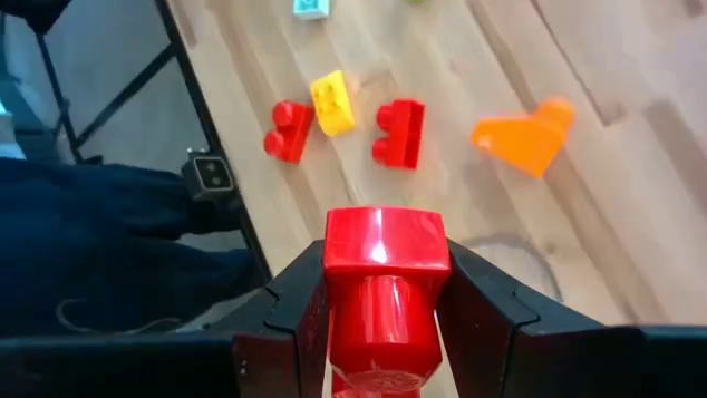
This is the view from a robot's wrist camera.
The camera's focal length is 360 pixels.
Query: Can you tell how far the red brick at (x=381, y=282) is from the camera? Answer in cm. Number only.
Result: 8.4
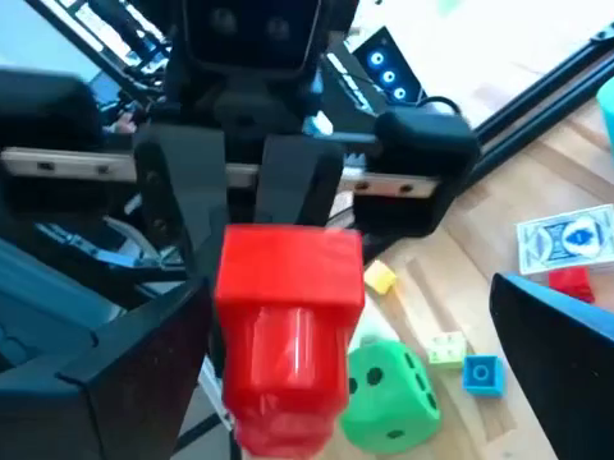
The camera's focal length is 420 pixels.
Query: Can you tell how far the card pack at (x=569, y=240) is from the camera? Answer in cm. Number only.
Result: 40.3
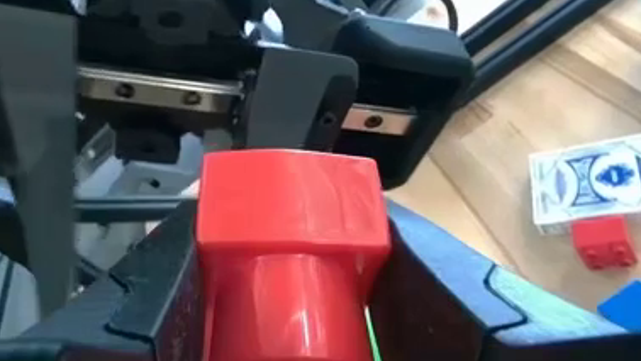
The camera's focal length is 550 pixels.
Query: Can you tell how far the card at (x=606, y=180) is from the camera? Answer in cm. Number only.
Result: 43.8
